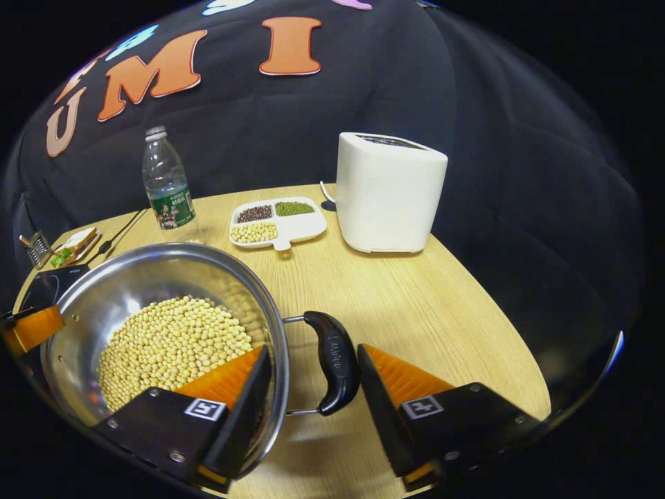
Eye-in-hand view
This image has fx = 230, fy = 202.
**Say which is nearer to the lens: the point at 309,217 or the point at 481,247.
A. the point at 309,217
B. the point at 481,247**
A. the point at 309,217

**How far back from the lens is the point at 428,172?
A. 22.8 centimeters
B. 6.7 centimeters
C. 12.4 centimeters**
A. 22.8 centimeters

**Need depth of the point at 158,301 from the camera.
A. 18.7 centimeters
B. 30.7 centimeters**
A. 18.7 centimeters

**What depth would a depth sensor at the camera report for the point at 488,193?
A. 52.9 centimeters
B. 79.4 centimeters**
A. 52.9 centimeters

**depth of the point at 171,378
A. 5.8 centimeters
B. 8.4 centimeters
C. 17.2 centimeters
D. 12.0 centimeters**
D. 12.0 centimeters

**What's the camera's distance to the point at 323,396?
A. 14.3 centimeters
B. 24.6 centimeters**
A. 14.3 centimeters

